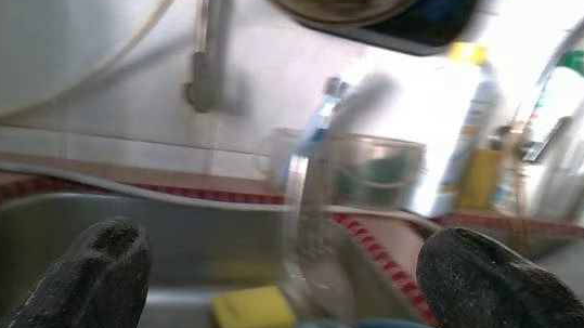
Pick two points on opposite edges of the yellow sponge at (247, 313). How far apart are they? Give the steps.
Actual span ≈ 9.6 cm
Edge pixels: (216, 319), (290, 307)
Apparent span = √((290 − 216)² + (319 − 307)²) = 75 px
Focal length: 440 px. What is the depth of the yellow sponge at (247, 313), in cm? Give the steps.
Depth = focal length × actual span / apparent span = 440 × 9.6 / 75 = 56.3 cm
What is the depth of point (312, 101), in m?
0.594
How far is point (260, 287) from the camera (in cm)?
58.4
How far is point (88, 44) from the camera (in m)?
0.516
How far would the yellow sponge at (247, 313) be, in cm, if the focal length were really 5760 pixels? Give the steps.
Depth = focal length × actual span / apparent span = 5760 × 9.6 / 75 = 737.3 cm
